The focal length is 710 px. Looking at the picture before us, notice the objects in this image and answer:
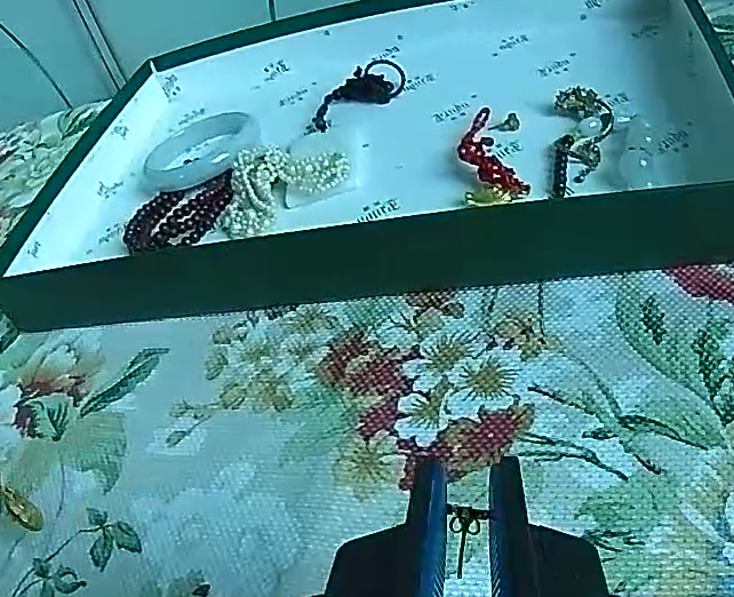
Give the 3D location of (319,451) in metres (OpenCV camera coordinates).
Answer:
(-0.015, 0.047, 0.217)

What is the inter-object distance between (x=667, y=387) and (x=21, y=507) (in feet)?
0.77

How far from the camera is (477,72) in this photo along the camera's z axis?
35.4 centimetres

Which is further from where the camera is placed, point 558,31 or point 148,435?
point 558,31

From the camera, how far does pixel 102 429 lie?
25.6 centimetres

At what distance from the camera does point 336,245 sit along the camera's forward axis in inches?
9.44

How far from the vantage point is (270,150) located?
0.34 meters

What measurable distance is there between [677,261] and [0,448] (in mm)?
278

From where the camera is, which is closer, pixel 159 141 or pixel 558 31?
pixel 558 31

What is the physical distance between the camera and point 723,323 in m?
0.20

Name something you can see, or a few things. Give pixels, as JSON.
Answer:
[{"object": "small gold earring", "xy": [463, 526]}]

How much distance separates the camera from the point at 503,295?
240 mm

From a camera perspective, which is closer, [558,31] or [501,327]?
[501,327]

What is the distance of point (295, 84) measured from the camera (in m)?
0.41

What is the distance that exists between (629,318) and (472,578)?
3.87 inches

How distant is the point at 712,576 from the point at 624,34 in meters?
0.29

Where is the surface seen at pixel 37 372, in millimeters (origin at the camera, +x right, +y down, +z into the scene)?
(-152, 33, 296)

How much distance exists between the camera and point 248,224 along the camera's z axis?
30.7 centimetres
